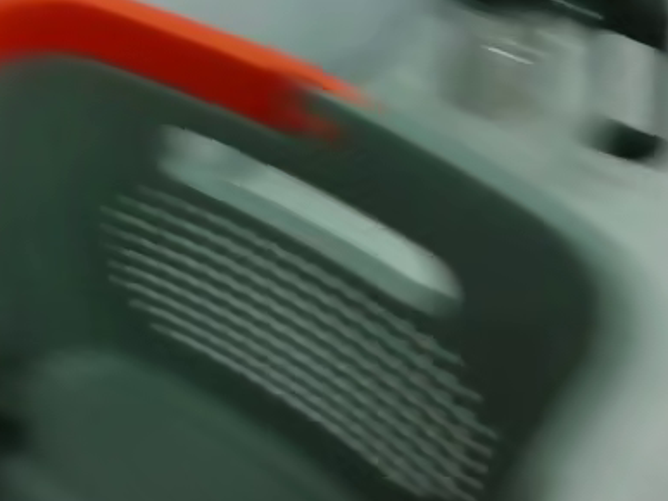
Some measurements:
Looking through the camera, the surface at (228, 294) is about 38.4 centimetres away.
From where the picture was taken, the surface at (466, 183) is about 28.0 centimetres away.
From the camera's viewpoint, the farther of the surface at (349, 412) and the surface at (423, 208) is the surface at (349, 412).
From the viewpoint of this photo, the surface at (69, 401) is 44.5 centimetres away.
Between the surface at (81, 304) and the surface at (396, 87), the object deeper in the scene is the surface at (396, 87).
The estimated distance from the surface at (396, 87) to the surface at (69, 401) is 26.5 centimetres.
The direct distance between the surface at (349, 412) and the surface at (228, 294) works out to 6.2 centimetres.
